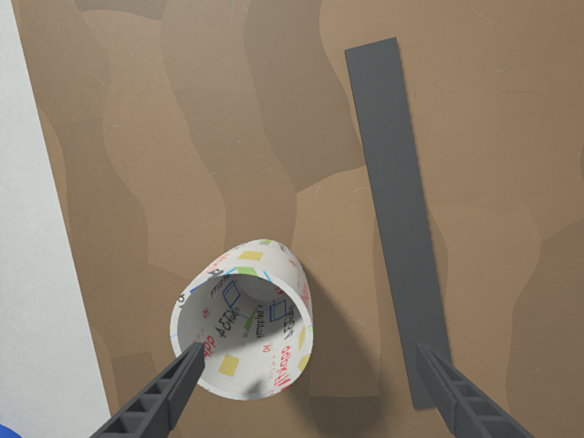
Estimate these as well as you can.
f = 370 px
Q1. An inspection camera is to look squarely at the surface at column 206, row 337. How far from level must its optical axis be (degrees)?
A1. 3°

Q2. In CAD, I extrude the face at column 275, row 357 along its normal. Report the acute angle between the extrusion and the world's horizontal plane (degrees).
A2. 3°

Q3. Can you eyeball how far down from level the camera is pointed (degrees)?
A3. 79°

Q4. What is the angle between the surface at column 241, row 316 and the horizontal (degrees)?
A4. 80°

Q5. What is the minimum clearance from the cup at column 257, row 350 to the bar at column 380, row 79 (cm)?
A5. 5 centimetres

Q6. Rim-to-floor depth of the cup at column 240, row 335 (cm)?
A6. 9 centimetres

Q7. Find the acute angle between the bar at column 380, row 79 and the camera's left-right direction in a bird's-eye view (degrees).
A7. 77°

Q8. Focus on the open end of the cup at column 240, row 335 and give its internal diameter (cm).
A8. 6 centimetres

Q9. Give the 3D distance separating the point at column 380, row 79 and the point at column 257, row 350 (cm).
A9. 17 centimetres

